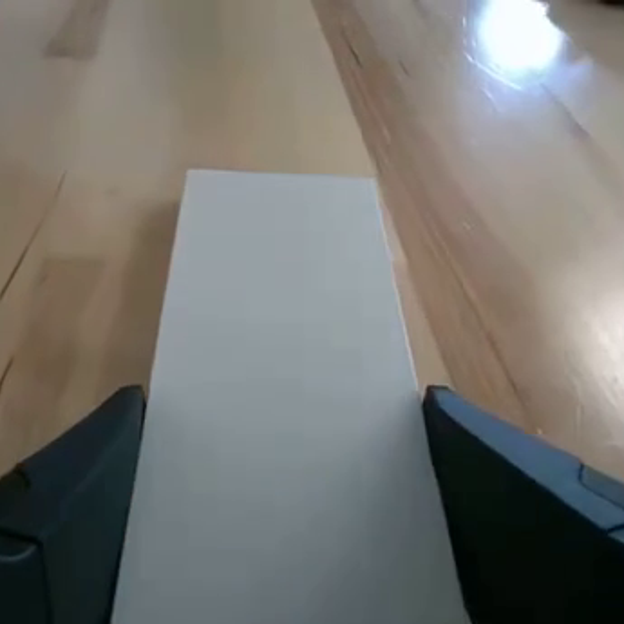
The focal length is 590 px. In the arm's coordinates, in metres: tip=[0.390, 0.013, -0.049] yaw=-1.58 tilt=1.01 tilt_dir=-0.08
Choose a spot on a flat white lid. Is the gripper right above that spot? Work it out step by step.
Flat white lid: pixel (281, 362)
Spot straight below the gripper: (301, 426)
Error right in the picture ≈ -0.005 m
Error up in the picture ≈ 0.008 m
Picture right, in the arm's axes = (cos(yaw), sin(yaw)) = (cos(-1.58), sin(-1.58)) = (-0.009, -1.000)
Picture up, in the arm's axes = (-sin(yaw), cos(yaw)) = (1.000, -0.009)
Move = error right * picture right + error up * picture up = -0.005 * (-0.009, -1.000) + 0.008 * (1.000, -0.009) = (0.008, 0.005) m
Goal = tip + move = (0.390, 0.013) + (0.008, 0.005) = (0.398, 0.018) m
Distance to move = sqrt(0.008^2 + 0.005^2) = 0.009 m
Lined up (within 0.02 m)? 0.009 < 0.02, so yes
